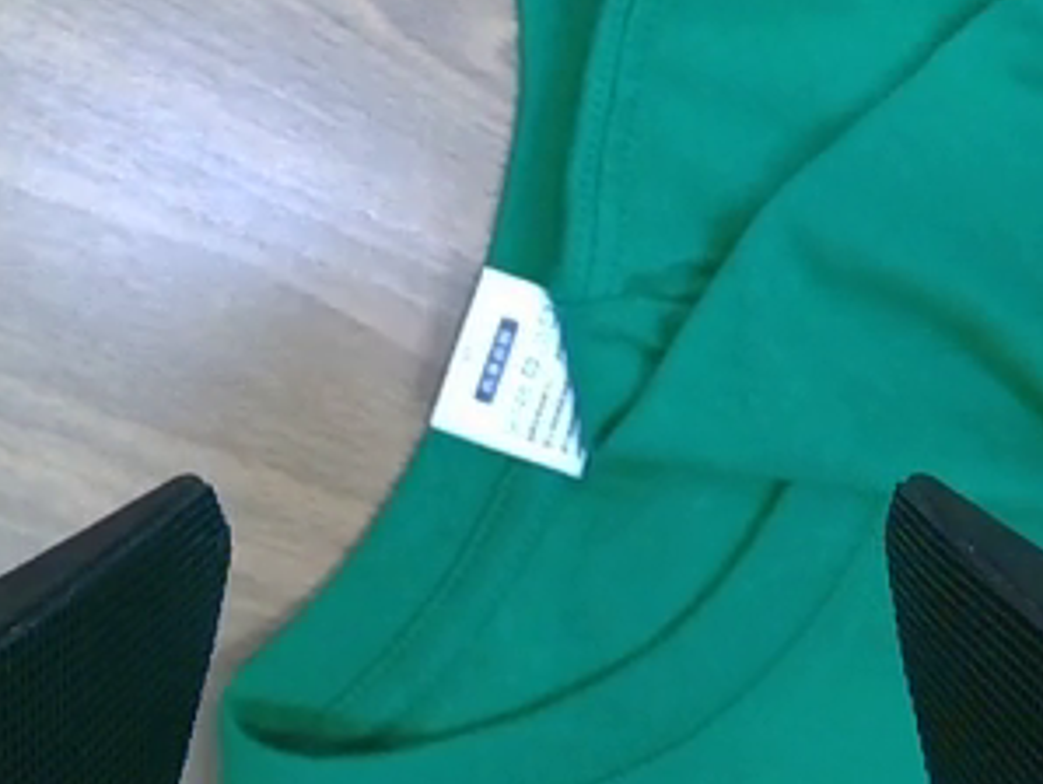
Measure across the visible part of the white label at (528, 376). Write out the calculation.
True span ~ 2.8 cm
Edges: (503, 453), (551, 307)
Apparent span = sqrt((551 - 503)**2 + (453 - 307)**2) = 154 px
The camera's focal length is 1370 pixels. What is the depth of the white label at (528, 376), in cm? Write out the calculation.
Depth = focal length * true span / apparent span = 1370 * 2.8 / 154 = 24.9 cm
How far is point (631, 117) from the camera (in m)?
0.251
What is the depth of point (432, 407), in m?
0.255
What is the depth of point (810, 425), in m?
0.263
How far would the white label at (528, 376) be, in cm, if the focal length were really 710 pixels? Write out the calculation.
Depth = focal length * true span / apparent span = 710 * 2.8 / 154 = 12.9 cm
